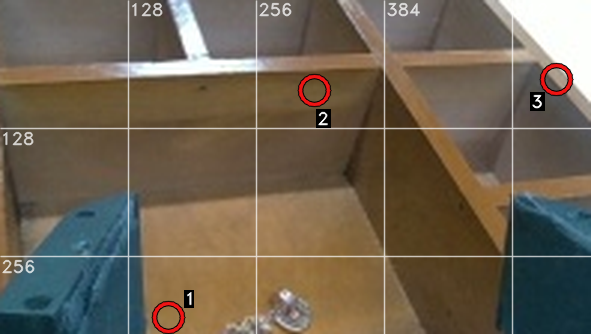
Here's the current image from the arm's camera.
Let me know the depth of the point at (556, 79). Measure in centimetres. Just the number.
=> 23.7
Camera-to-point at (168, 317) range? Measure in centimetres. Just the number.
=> 19.1
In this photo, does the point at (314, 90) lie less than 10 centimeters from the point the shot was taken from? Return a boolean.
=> false
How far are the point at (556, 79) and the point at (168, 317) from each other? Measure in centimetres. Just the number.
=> 15.7
